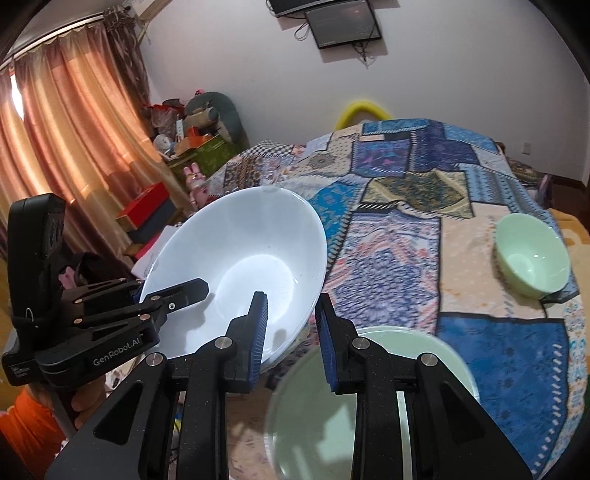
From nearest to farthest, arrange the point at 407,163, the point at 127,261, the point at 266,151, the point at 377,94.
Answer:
1. the point at 407,163
2. the point at 266,151
3. the point at 377,94
4. the point at 127,261

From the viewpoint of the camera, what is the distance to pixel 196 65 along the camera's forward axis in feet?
4.087

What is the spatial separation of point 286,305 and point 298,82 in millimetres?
1518

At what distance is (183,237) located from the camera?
177 mm

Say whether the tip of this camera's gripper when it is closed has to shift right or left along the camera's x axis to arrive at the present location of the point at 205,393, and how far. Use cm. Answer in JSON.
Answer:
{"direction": "left", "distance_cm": 2.5}

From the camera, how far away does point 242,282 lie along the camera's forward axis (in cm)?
17.4

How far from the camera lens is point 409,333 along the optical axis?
0.602 ft

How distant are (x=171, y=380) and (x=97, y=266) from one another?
138.4 cm

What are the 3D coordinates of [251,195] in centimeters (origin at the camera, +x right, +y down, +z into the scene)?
(-2.9, -3.9, 17.2)

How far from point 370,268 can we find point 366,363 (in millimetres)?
238

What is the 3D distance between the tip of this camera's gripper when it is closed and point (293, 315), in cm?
1.1

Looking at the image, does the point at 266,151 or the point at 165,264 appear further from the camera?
the point at 266,151

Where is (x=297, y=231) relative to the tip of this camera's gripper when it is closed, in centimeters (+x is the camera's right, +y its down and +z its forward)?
(0.5, -4.6, 2.3)

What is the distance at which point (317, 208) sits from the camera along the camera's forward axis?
451 millimetres

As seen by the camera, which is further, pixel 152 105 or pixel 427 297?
pixel 152 105

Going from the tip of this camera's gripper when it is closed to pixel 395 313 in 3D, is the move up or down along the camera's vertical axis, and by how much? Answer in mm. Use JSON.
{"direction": "down", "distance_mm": 37}

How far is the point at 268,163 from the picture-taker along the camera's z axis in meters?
0.904

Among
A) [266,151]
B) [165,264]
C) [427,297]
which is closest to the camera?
[165,264]

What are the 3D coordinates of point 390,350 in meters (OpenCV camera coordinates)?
(0.095, 0.098, 0.183)

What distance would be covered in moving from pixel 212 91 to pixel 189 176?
0.995 m

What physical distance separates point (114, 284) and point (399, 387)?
197mm

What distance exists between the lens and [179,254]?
174mm

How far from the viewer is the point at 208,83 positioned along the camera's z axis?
1349 mm

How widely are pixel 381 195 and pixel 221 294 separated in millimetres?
360

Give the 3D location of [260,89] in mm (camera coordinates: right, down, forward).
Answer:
(-199, -1083, 1305)

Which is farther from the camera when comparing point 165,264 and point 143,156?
point 143,156

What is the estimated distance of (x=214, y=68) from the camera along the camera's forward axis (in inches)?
49.12
